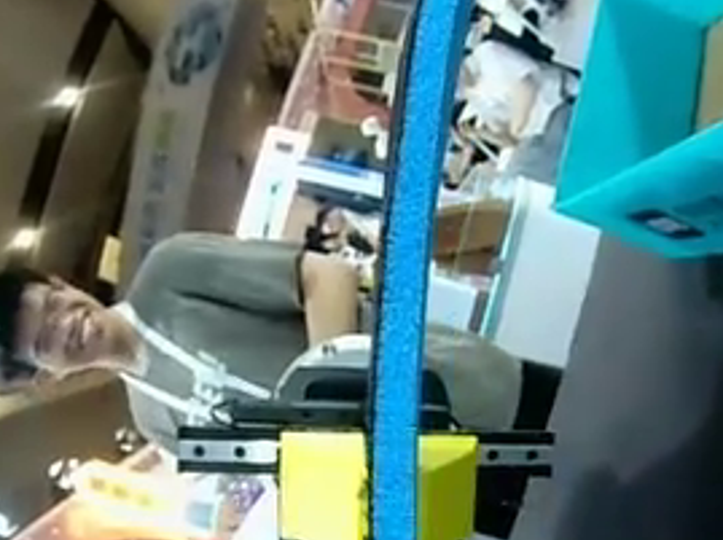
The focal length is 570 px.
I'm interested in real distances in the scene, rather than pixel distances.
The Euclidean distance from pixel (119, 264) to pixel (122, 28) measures 10.0 ft.
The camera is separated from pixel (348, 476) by 0.4 ft.
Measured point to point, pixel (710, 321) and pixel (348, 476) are 1.4 ft apart.
